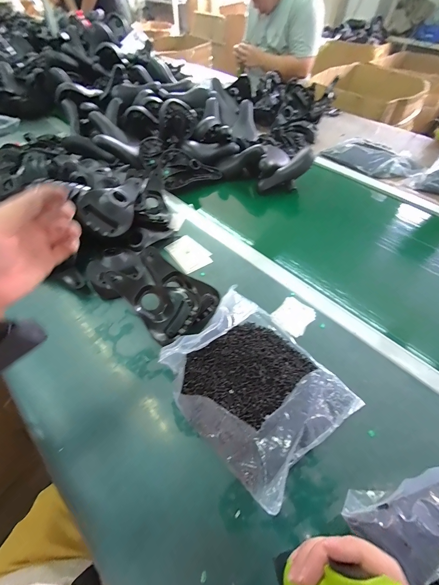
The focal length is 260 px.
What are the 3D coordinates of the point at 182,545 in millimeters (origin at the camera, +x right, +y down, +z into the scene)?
(-45, 315, 326)

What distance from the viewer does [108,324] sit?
504 millimetres

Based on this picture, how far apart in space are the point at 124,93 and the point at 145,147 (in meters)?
0.346

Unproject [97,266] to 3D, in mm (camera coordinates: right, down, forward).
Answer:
(-254, -55, 545)

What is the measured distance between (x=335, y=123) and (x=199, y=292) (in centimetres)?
106.0

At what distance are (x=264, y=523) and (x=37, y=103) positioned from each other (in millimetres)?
1394

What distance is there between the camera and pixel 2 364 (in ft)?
0.925

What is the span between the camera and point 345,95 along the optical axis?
1.156m

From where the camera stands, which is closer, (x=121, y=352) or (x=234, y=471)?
(x=234, y=471)

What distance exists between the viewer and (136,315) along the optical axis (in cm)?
51.9

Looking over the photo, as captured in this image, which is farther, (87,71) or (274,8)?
(274,8)

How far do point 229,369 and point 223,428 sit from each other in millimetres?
89

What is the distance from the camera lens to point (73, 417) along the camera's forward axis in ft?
1.317

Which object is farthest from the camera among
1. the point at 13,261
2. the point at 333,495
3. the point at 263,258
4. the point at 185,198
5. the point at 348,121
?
the point at 348,121

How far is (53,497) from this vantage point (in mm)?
440

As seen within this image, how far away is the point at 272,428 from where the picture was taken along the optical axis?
36.3cm

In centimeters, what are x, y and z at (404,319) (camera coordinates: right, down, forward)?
(80.2, 11.9, 111.4)

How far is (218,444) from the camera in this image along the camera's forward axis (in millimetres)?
373

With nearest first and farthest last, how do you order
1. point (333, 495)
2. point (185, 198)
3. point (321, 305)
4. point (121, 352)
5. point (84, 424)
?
1. point (333, 495)
2. point (84, 424)
3. point (121, 352)
4. point (321, 305)
5. point (185, 198)

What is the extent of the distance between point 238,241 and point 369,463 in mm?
496

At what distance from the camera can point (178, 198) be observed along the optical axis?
77.0 centimetres

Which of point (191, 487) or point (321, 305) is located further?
point (321, 305)

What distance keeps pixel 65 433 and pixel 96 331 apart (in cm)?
17.0
